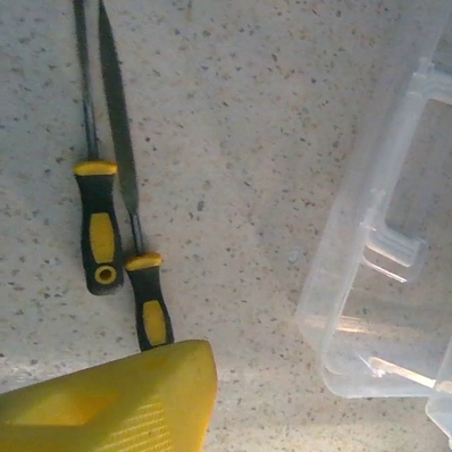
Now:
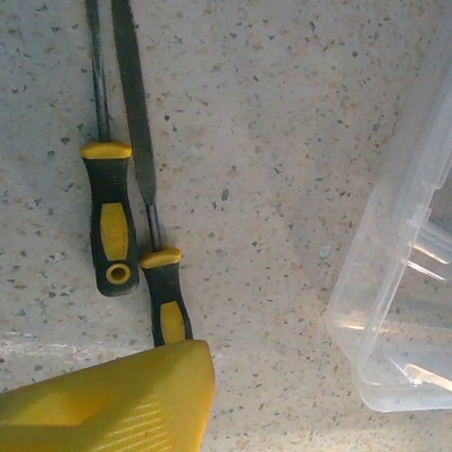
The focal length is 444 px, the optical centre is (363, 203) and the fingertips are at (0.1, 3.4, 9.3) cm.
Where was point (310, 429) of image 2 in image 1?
[286, 424]
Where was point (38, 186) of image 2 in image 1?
[36, 200]
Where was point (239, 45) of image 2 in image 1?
[210, 76]
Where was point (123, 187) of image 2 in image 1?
[109, 199]
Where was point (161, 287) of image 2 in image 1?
[144, 288]
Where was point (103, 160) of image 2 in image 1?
[92, 176]
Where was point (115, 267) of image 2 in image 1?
[102, 269]
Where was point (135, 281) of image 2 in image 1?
[120, 281]
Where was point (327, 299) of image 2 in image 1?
[297, 300]
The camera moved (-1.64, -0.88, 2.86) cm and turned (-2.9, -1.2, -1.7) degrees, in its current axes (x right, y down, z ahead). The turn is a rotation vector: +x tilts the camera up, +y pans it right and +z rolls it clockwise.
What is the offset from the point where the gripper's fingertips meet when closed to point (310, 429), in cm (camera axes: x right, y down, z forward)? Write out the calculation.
In image 1: (286, 424)
Lens distortion: small
Without the rotation = (286, 424) rotated by (2.9, 1.2, 1.7) degrees = (291, 394)
Parallax in y = 394 - 429 = -35 px
Pixels from centre = 394 - 203 = 191 px
Depth = (focal length · move down - pixels from centre · move ahead) / parallax = (444 · (-0.88) - 191 · 2.86) / (-35) = (-390.72 - 546.26) / (-35) = -936.98 / (-35) = 26.8 cm
Right of the camera ≈ -3.2 cm
Down from the camera ≈ 13.8 cm
From the fingertips = (right, down, depth) - fingertips = (-3.2, 13.8, 26.8) - (0.1, 3.4, 9.3) = (-3.3, 10.4, 17.5) cm
Is that point where the fingertips would close? no
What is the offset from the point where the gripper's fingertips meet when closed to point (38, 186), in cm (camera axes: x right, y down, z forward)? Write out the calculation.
In image 1: (36, 200)
Lens distortion: small
Without the rotation = (36, 200) rotated by (2.9, 1.2, 1.7) degrees = (50, 168)
Parallax in y = 168 - 186 = -18 px
Pixels from centre = 168 - 203 = -35 px
Depth = (focal length · move down - pixels from centre · move ahead) / parallax = (444 · (-0.88) - (-35) · 2.86) / (-18) = (-390.72 - (-100.1)) / (-18) = -290.62 / (-18) = 16.1 cm
Right of the camera = (x - centre x) · depth / focal length = (38 - 363) · 16.1 / 444 = -11.8 cm
Down from the camera = (y - centre y) · depth / focal length = (186 - 203) · 16.1 / 444 = -0.6 cm
From the fingertips = (right, down, depth) - fingertips = (-11.8, -0.6, 16.1) - (0.1, 3.4, 9.3) = (-11.9, -4.0, 6.8) cm
Is that point where the fingertips would close? no
